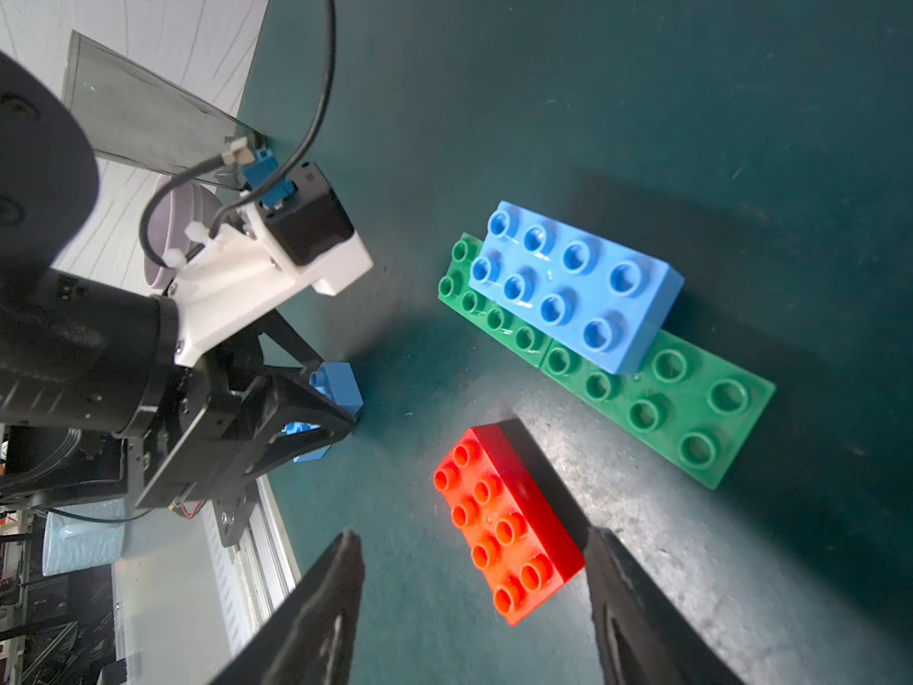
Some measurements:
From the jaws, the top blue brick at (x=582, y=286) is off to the right as seen in the photo.
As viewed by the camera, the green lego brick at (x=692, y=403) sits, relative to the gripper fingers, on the right.
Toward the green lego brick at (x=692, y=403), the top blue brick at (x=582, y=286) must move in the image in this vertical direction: down.
